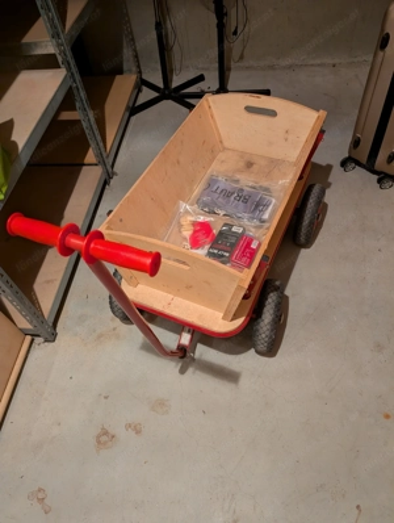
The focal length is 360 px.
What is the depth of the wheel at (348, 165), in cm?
186.5
